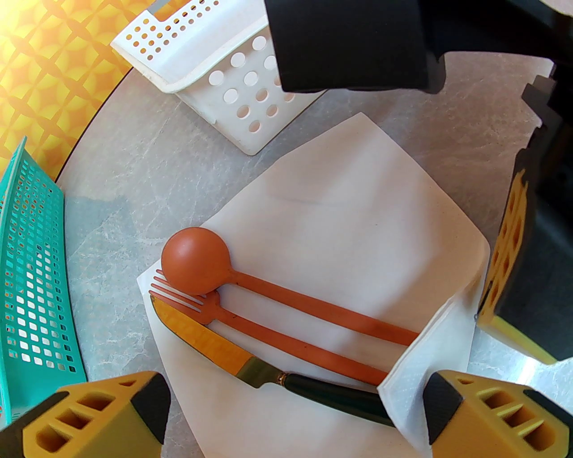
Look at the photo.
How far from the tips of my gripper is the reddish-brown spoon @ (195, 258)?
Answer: approx. 95 millimetres
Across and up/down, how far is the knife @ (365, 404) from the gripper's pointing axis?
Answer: right 40 millimetres / down 37 millimetres
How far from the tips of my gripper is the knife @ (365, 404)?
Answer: approx. 55 millimetres
